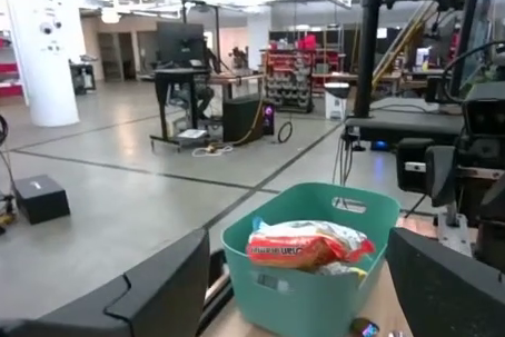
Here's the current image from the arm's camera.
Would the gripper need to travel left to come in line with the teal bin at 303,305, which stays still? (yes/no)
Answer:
No
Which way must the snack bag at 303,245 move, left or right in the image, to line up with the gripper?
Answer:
Left
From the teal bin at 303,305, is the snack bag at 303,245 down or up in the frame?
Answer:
Up
